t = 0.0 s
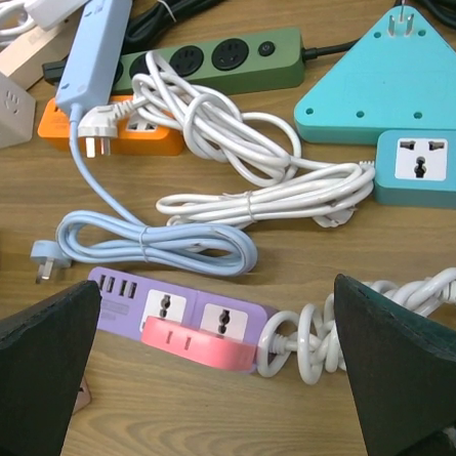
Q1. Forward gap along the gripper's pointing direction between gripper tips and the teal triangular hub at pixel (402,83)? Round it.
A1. Estimated 8 inches.

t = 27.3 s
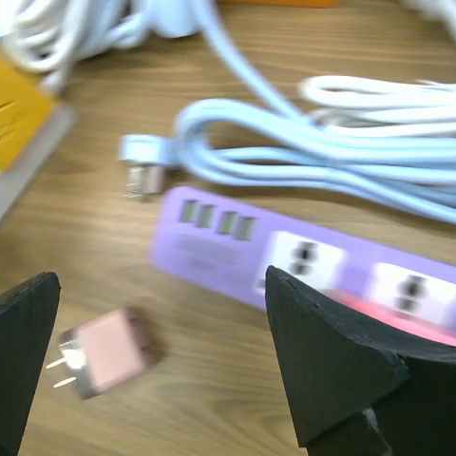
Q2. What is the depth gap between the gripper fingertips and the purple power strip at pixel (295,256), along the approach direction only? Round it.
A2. 1 inch from the fingertips.

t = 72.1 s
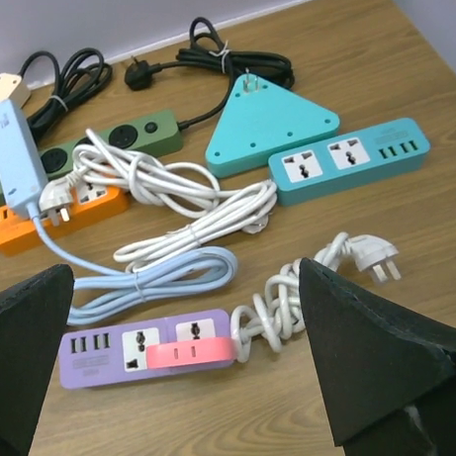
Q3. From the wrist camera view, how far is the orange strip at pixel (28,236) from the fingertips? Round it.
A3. The fingertips are 13 inches from the orange strip at pixel (28,236).

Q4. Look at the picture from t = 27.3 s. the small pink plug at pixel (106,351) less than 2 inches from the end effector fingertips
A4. no

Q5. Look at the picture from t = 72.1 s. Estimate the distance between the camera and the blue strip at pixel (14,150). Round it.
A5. The depth is 17 inches.

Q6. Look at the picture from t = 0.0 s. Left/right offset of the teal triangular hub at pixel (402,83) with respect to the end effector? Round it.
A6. Probably 6 inches to the right.

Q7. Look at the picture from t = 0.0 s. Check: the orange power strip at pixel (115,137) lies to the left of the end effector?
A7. yes

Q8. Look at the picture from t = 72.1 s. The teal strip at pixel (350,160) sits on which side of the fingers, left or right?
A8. Right, judging by the image.

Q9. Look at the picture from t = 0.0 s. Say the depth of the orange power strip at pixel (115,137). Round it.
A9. About 15 inches.

